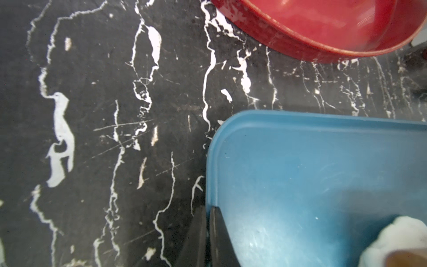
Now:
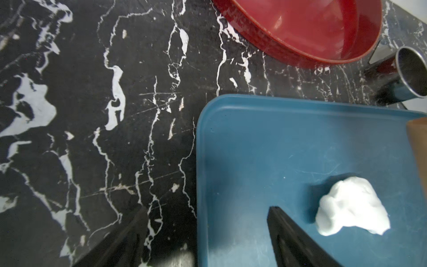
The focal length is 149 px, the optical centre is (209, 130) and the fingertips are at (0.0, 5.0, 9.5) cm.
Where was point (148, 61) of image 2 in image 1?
[104, 80]
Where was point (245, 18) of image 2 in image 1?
[239, 2]
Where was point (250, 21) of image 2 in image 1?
[247, 7]
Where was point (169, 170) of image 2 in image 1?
[140, 231]
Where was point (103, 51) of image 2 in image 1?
[38, 74]
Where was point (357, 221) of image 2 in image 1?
out of view
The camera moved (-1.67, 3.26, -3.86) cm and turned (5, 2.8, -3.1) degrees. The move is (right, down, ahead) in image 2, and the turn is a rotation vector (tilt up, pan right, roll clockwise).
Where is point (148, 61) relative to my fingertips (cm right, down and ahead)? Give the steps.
Match in image 1: (104, 80)
Lens distortion: small
Without the rotation = (104, 80) rotated by (-5, -2.8, 3.1) degrees = (98, 87)
Disparity in x = 98 - 148 = -50 px
Pixels from centre = 98 - 209 = -111 px
Depth = (focal length * move right - pixels from centre * move ahead) / disparity = (149 * (-1.67) - (-111) * (-3.86)) / (-50) = (-248.83 - 428.46) / (-50) = -677.29 / (-50) = 13.5 cm
Right of the camera ≈ -5.5 cm
Down from the camera ≈ -5.8 cm
Offset = (right, down, depth) - fingertips = (-5.5, -5.8, 13.5) - (0.0, 5.0, 9.5) = (-5.5, -10.8, 4.0) cm
Between the fingers? no
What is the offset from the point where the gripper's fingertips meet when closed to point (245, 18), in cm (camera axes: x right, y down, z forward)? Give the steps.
Match in image 1: (239, 2)
Lens distortion: small
Without the rotation = (239, 2) rotated by (-5, -2.8, 3.1) degrees = (236, 26)
Disparity in x = 236 - 245 = -9 px, too small to triangulate
Depth by eye ≈ 15.1 cm
Right of the camera ≈ 3.7 cm
Down from the camera ≈ -10.6 cm
Offset = (right, down, depth) - fingertips = (3.7, -10.6, 15.1) - (0.0, 5.0, 9.5) = (3.7, -15.6, 5.6) cm
Between the fingers? no
